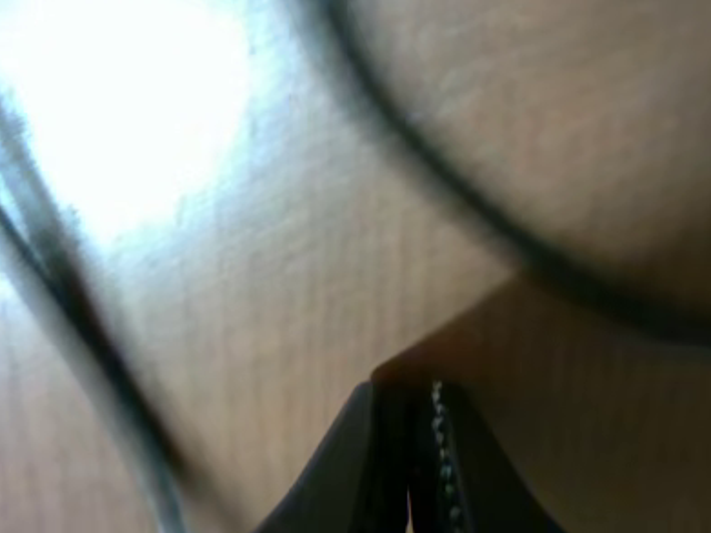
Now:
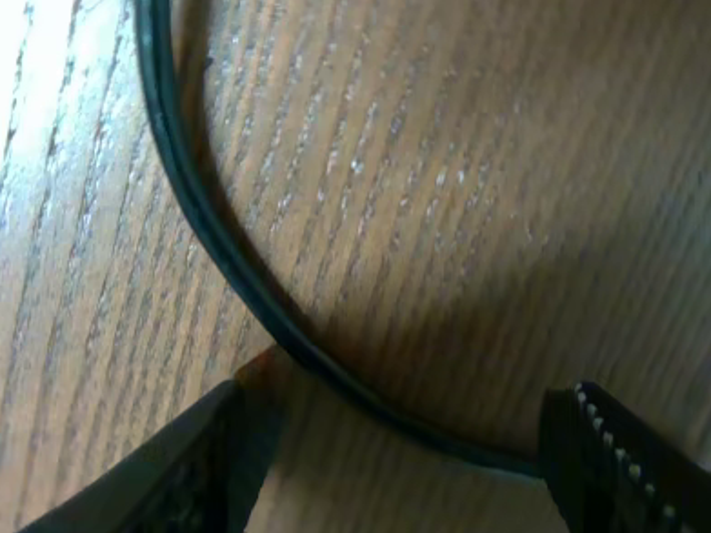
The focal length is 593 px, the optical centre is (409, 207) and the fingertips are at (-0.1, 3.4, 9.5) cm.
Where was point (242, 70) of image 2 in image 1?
out of view
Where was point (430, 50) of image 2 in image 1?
out of view
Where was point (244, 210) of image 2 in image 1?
[410, 99]
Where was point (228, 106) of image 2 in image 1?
out of view
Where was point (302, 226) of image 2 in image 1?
[480, 106]
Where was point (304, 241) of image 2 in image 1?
[485, 123]
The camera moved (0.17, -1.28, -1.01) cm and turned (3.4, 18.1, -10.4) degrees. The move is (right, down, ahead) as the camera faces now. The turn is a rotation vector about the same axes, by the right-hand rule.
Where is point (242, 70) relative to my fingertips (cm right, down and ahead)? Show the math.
In image 1: out of view, so can't triangulate
Depth ≈ 8.4 cm
Right of the camera = (x - centre x) * depth / focal length = (242 - 409) * 8.4 / 593 = -2.4 cm
Down from the camera = (y - centre y) * depth / focal length = (70 - 207) * 8.4 / 593 = -1.9 cm
Offset = (right, down, depth) - fingertips = (-2.4, -1.9, 8.4) - (-0.1, 3.4, 9.5) = (-2.3, -5.3, -1.1) cm
If I closed now, would that point be between the fingertips? no
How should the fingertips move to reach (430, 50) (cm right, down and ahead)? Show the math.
In image 1: out of view, so can't triangulate
Depth ≈ 8.8 cm
Right of the camera = (x - centre x) * depth / focal length = (430 - 409) * 8.8 / 593 = 0.3 cm
Down from the camera = (y - centre y) * depth / focal length = (50 - 207) * 8.8 / 593 = -2.3 cm
Offset = (right, down, depth) - fingertips = (0.3, -2.3, 8.8) - (-0.1, 3.4, 9.5) = (0.4, -5.7, -0.7) cm
If I closed now, would that point be between the fingertips? no
